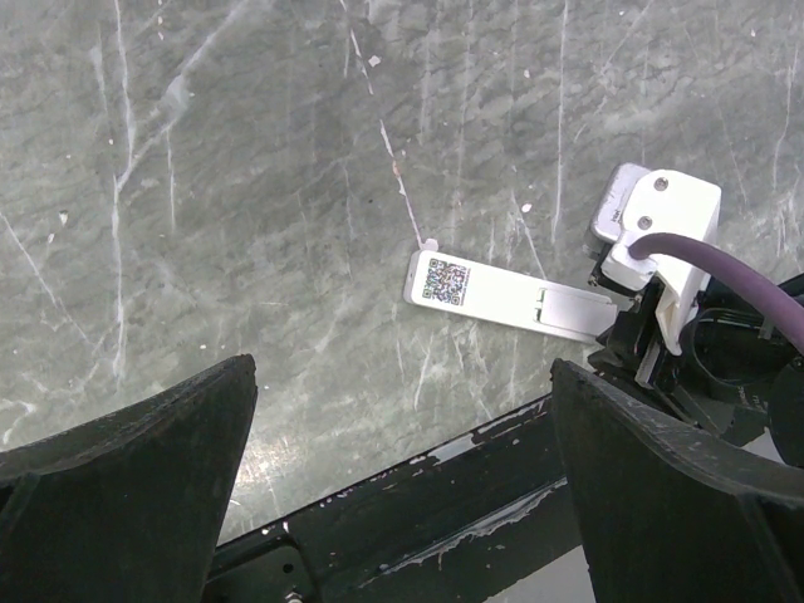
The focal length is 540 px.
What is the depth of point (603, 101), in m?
0.405
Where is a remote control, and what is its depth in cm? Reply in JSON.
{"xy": [508, 297], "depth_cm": 36.1}
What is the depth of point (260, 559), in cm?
32.9
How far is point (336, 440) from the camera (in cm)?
34.9
